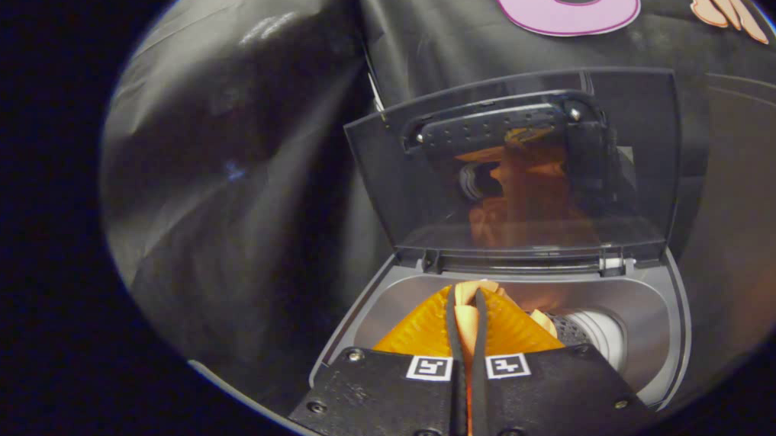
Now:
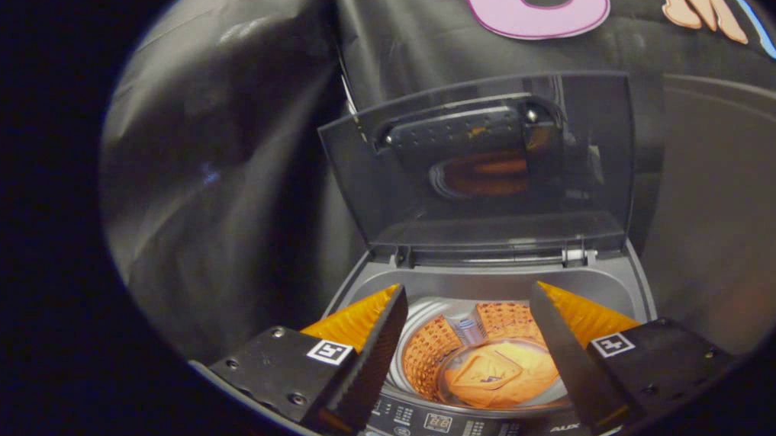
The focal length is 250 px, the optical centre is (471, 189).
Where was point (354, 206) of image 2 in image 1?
[381, 208]
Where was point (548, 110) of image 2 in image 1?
[592, 107]
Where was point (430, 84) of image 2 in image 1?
[462, 81]
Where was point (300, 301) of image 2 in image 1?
[320, 303]
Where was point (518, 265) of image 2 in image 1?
[553, 273]
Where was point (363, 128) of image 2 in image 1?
[391, 126]
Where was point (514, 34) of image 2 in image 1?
[546, 31]
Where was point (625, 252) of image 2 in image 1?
[664, 261]
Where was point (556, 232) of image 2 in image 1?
[594, 239]
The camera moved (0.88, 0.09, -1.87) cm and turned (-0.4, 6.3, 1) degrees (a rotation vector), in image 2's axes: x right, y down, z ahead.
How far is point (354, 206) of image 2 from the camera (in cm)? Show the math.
Match in image 1: (381, 208)
Lens distortion: too large to triangulate
Depth by eye ≈ 31.9 cm
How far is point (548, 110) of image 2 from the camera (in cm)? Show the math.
Match in image 1: (592, 107)
Lens distortion: too large to triangulate
Depth by eye ≈ 21.8 cm
